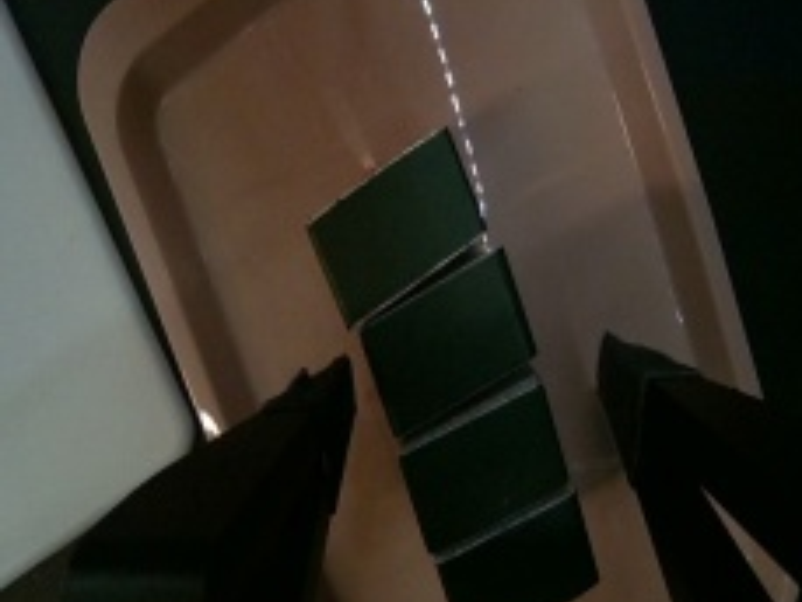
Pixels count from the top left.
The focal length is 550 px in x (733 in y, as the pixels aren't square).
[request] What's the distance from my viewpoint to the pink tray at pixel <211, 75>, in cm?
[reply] About 16.1 cm from the camera.
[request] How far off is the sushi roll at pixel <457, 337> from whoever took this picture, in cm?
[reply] 12.6 cm from the camera.
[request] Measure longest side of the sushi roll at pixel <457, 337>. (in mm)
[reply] That's around 35 mm.
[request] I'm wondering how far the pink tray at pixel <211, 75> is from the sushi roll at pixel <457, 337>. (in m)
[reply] Best guess: 0.098 m.
